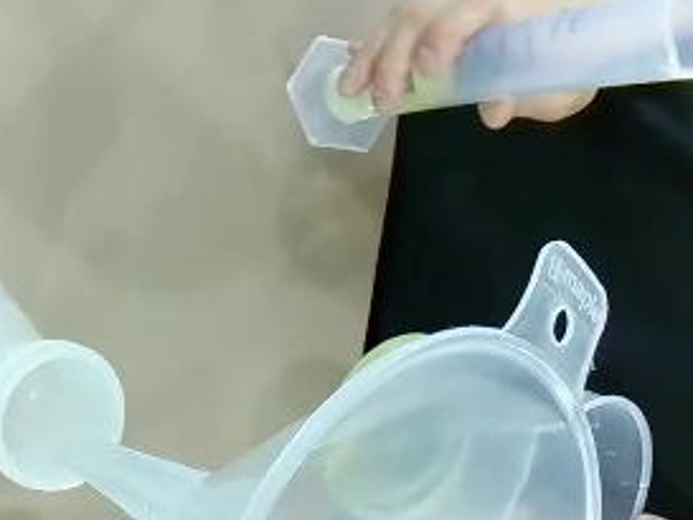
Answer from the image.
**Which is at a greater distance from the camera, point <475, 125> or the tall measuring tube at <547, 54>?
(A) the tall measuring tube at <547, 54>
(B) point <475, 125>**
(B)

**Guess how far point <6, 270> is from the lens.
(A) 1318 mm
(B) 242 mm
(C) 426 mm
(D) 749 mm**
(C)

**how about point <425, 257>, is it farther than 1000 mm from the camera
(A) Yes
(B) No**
(B)

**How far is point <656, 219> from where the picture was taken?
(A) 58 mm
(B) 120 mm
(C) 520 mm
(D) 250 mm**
(C)

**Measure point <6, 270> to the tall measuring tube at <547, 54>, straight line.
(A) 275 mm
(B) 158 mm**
(A)

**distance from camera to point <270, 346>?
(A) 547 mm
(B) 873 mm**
(A)

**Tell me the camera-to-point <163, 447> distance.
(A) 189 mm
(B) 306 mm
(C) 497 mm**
(C)

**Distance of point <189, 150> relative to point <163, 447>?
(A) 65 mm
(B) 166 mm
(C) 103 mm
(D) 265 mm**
(B)

